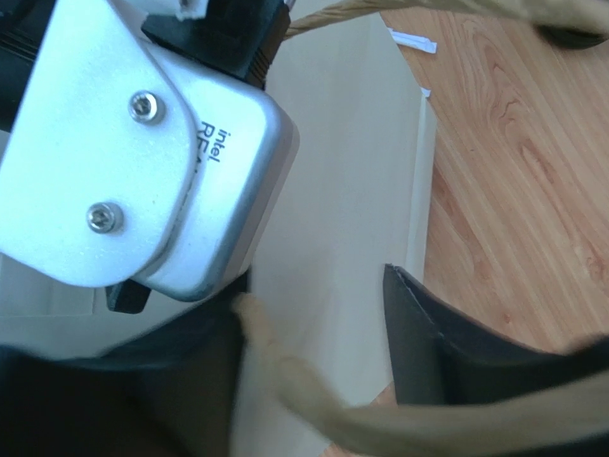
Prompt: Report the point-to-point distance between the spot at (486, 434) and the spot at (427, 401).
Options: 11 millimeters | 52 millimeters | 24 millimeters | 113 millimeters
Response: 24 millimeters

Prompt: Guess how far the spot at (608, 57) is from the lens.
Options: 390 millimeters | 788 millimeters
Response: 390 millimeters

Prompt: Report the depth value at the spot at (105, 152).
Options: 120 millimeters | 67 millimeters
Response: 67 millimeters

